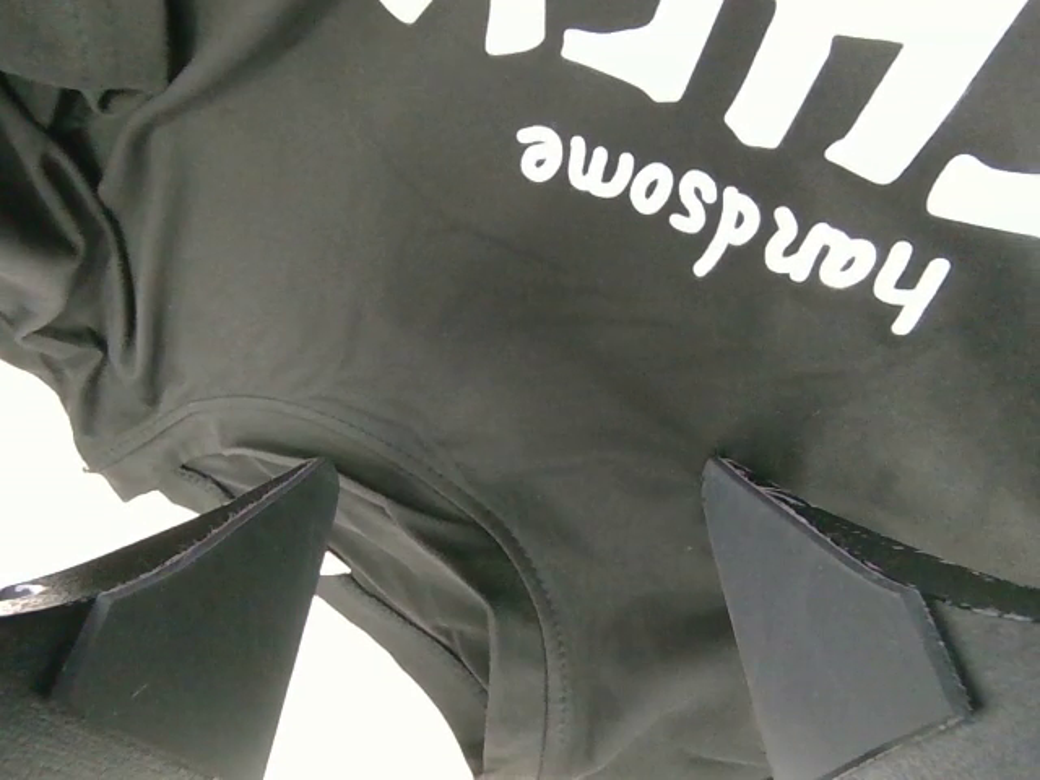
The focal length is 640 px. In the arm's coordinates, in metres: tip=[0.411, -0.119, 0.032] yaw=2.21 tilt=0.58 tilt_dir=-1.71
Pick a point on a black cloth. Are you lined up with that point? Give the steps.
Black cloth: pixel (345, 247)
Going straight down, the gripper lands at: (548, 434)
Error right in the image ≈ -0.060 m
Error up in the image ≈ 0.041 m
Image right, in the arm's axes = (cos(yaw), sin(yaw)) = (cos(2.21), sin(2.21)) = (-0.597, 0.803)
Image up, in the arm's axes = (-sin(yaw), cos(yaw)) = (-0.803, -0.597)
Move = error right · image right + error up · image up = -0.060 · (-0.597, 0.803) + 0.041 · (-0.803, -0.597) = (0.003, -0.073) m
Target = tip + move = (0.411, -0.119) + (0.003, -0.073) = (0.414, -0.192) m
Length of the move = √(0.003² + (-0.073)²) = 0.073 m
Lined up (within 0.02 m)? 0.073 ≥ 0.02, so no
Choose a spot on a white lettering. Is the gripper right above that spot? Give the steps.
White lettering: pixel (655, 182)
Going straight down, the gripper lands at: (548, 434)
Error right in the image ≈ 0.021 m
Error up in the image ≈ 0.064 m
Image right, in the arm's axes = (cos(yaw), sin(yaw)) = (cos(2.21), sin(2.21)) = (-0.597, 0.803)
Image up, in the arm's axes = (-sin(yaw), cos(yaw)) = (-0.803, -0.597)
Move = error right · image right + error up · image up = 0.021 · (-0.597, 0.803) + 0.064 · (-0.803, -0.597) = (-0.064, -0.021) m
Target = tip + move = (0.411, -0.119) + (-0.064, -0.021) = (0.347, -0.140) m
Length of the move = √((-0.064)² + (-0.021)²) = 0.067 m
Lined up (within 0.02 m)? 0.067 ≥ 0.02, so no
